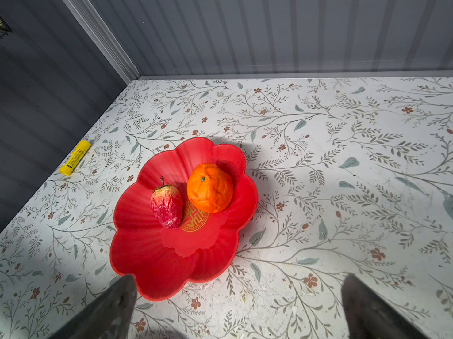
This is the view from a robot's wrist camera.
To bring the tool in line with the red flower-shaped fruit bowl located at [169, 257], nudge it left.
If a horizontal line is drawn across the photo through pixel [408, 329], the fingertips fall above it.
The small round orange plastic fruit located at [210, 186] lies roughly 8.7 in from the fingertips.
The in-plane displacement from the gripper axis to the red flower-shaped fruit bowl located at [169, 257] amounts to 4.3 in left and 7.1 in down.
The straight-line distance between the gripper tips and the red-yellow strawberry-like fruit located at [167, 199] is 11.0 in.
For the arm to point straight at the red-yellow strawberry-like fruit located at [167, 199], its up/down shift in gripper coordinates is 4.4 in down.
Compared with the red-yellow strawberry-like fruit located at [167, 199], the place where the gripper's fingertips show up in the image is lower.
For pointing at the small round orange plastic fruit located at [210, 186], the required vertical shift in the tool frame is down.
